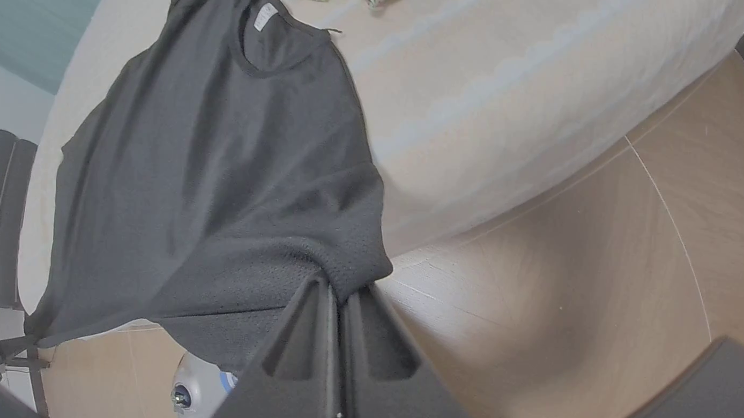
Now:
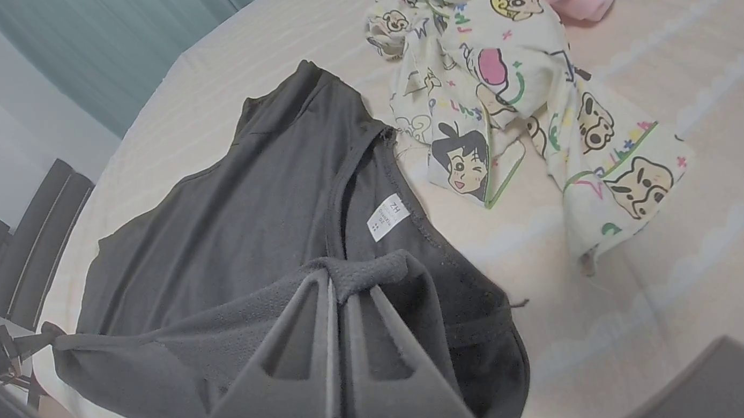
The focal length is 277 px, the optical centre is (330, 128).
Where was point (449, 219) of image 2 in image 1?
[304, 12]
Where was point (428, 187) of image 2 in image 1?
[292, 0]
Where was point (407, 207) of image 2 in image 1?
[276, 8]
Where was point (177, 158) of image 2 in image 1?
[120, 58]
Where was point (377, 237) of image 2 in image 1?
[260, 28]
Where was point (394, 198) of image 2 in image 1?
[268, 5]
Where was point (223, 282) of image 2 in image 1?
[165, 101]
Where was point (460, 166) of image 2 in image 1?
out of view
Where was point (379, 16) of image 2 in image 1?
out of view
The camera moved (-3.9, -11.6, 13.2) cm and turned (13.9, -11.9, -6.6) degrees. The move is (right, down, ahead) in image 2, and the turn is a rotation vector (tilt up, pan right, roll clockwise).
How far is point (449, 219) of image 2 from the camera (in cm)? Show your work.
Match in image 1: (304, 12)
Lens distortion: too large to triangulate
Depth by eye ≈ 18.0 cm
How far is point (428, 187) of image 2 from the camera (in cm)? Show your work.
Match in image 1: (292, 0)
Lens distortion: too large to triangulate
Depth by eye ≈ 20.4 cm
